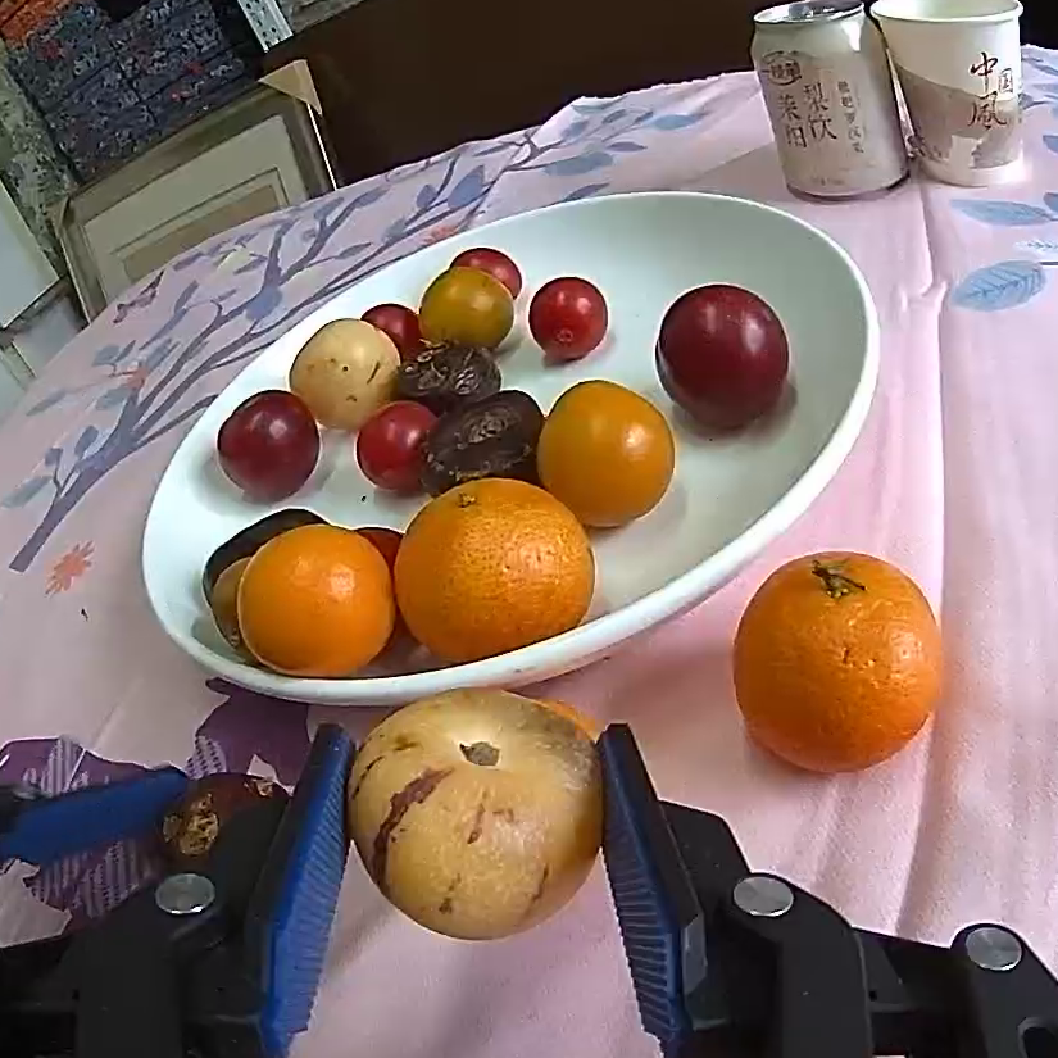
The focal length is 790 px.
The estimated distance from the smaller orange at <318, 584> to the paper cup at <953, 46> is 12.6 inches.
The smaller orange at <318, 584> is approximately 1.4 inches in width.
The vector from the white ceramic fruit plate at <646, 249> to the drink can at <817, 51> has a length of 4.8 inches.
The range from the camera to the paper cup is 9.2 inches.
